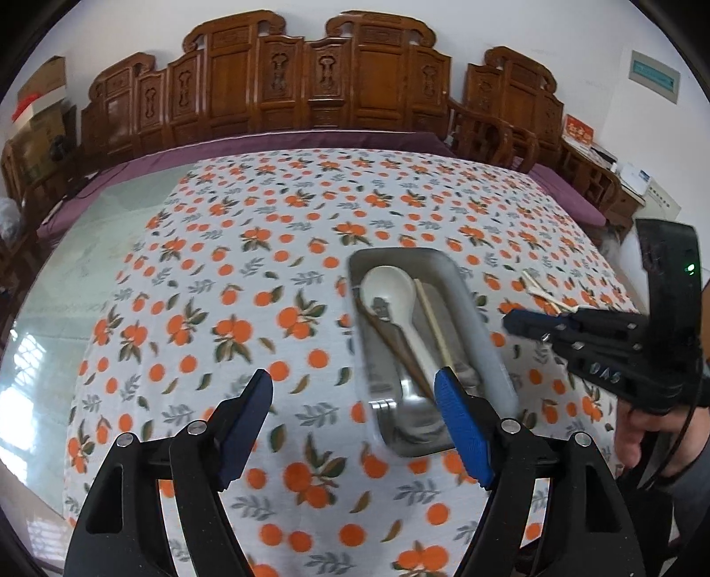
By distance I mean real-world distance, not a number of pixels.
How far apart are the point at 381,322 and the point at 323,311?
0.211ft

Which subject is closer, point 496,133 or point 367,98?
point 496,133

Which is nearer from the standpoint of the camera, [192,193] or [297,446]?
[297,446]

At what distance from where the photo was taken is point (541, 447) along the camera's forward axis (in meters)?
0.064

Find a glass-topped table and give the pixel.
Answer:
(66, 275)

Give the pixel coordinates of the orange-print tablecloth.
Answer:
(249, 266)

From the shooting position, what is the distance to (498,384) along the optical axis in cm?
21.2

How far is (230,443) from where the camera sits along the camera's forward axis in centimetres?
7.4

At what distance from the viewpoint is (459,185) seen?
21.22 inches

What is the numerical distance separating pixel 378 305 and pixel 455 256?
162 millimetres

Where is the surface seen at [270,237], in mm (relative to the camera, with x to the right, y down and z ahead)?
(-121, -93, 373)

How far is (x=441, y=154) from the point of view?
0.968 meters

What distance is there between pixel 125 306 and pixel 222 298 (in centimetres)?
15.7

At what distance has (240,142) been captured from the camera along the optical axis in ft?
3.086

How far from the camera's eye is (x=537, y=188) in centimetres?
63.1

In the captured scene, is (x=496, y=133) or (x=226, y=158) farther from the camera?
(x=496, y=133)

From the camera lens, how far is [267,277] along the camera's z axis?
12.77 inches

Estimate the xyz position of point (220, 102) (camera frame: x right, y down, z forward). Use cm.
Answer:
(-63.2, -94.3, 91.5)

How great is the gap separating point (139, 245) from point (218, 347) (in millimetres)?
283
